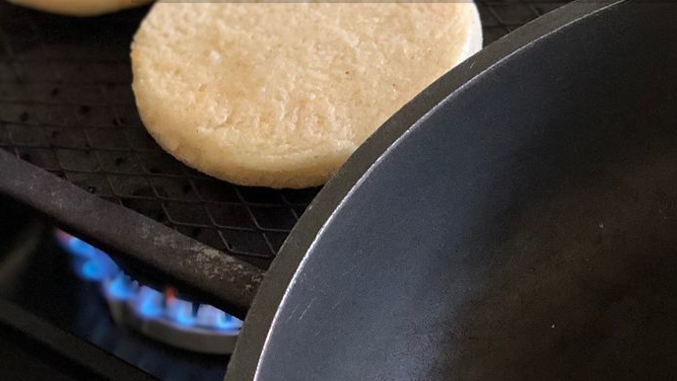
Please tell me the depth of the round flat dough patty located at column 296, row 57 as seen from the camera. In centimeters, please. The round flat dough patty located at column 296, row 57 sits about 63 cm away.
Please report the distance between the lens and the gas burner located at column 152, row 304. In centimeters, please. Roughly 64 cm.
